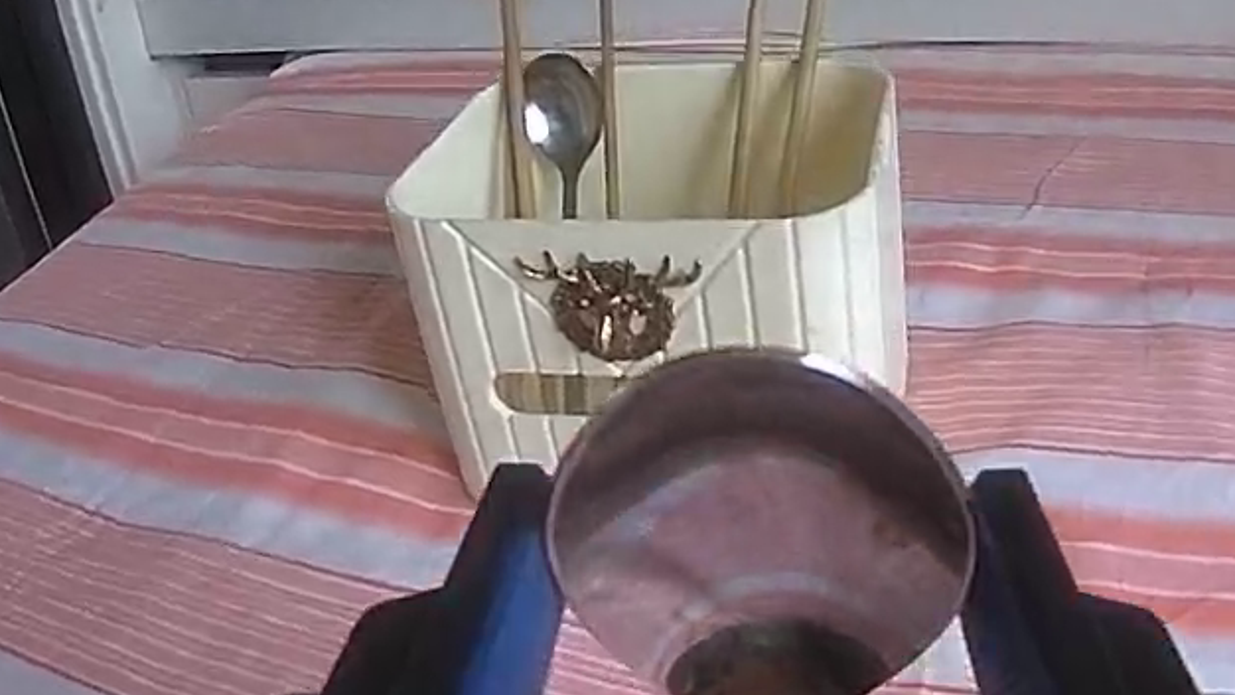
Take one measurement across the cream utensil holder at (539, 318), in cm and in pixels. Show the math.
Real size ≈ 16.2 cm
Edges: (416, 304), (897, 187)
Size in pixels = √((897 − 416)² + (304 − 187)²) = 495 px
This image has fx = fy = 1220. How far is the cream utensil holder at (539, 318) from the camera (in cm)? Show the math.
Depth = focal length × real size / size in pixels = 1220 × 16.2 / 495 = 39.9 cm
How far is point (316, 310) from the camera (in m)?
0.564
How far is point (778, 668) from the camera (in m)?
0.112
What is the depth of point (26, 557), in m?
0.411
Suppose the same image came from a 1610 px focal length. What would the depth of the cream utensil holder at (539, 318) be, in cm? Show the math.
Depth = focal length × real size / size in pixels = 1610 × 16.2 / 495 = 52.7 cm
